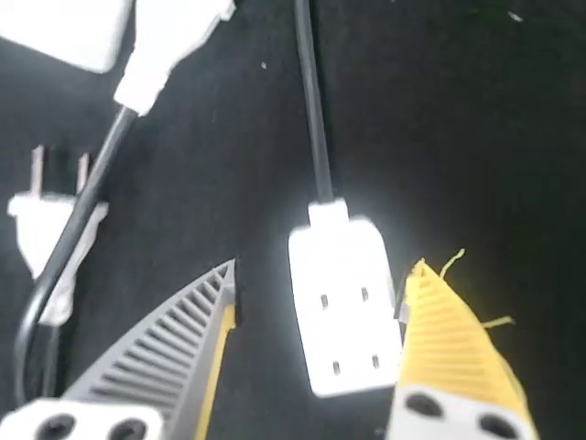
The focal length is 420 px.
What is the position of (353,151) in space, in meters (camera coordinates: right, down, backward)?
(0.022, -0.019, -0.126)

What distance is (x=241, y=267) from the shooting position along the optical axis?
0.433 ft

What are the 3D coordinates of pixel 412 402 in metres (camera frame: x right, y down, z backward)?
(0.024, 0.034, -0.076)

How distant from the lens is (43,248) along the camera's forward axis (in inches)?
4.57

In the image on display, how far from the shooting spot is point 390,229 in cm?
13.0

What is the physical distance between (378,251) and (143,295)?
75mm

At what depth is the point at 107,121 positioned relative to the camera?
12.0cm

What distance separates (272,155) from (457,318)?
6.6 cm

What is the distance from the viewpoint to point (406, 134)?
12.5 cm

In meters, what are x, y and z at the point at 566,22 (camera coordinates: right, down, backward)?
(0.081, -0.055, -0.118)

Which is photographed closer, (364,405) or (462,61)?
(462,61)

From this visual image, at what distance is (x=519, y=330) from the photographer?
0.141 m

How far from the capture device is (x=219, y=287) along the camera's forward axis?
0.113 m

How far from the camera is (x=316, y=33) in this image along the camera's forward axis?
0.385 ft

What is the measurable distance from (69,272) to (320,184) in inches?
3.07

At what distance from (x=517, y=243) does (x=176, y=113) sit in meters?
0.113

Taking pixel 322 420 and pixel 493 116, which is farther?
pixel 322 420

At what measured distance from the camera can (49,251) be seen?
11.6 centimetres

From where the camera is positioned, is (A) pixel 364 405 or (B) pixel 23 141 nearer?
(B) pixel 23 141

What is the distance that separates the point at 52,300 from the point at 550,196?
0.501 ft

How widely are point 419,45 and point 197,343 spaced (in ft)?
0.326
